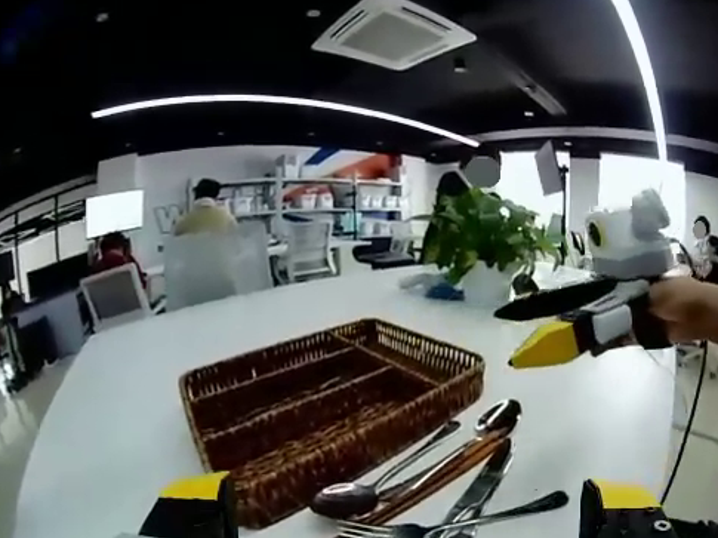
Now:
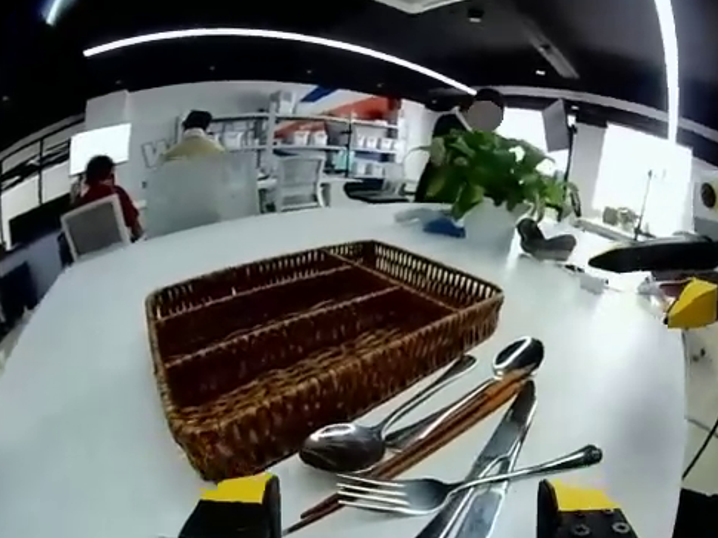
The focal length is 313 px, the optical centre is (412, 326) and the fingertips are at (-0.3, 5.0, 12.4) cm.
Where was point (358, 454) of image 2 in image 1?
[356, 506]
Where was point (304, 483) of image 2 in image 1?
[313, 528]
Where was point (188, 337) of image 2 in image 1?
[219, 413]
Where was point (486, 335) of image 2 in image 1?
[471, 401]
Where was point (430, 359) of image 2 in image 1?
[417, 428]
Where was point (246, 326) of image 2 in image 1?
[266, 405]
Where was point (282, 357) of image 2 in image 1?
[296, 431]
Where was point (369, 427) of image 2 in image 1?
[365, 485]
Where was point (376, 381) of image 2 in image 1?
[370, 450]
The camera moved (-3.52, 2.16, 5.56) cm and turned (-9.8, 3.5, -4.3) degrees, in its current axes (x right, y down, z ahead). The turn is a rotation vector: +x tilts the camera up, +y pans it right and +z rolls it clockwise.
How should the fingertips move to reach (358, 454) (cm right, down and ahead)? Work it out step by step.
Same point in image 1: (356, 506)
Lens distortion: too large to triangulate
Depth by eye ≈ 17.6 cm
Right of the camera ≈ -3.2 cm
Down from the camera ≈ 7.7 cm
From the fingertips = (right, down, depth) − fingertips = (-3.2, 7.7, 17.6) − (-0.3, 5.0, 12.4) = (-2.9, 2.7, 5.2) cm
Would the fingertips close on that exact spot? no
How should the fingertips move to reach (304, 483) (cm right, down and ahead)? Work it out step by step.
Same point in image 1: (313, 528)
Lens distortion: too large to triangulate
Depth by eye ≈ 16.4 cm
Right of the camera ≈ -6.5 cm
Down from the camera ≈ 9.5 cm
From the fingertips = (right, down, depth) − fingertips = (-6.5, 9.5, 16.4) − (-0.3, 5.0, 12.4) = (-6.2, 4.5, 4.0) cm
Would the fingertips close on that exact spot? no
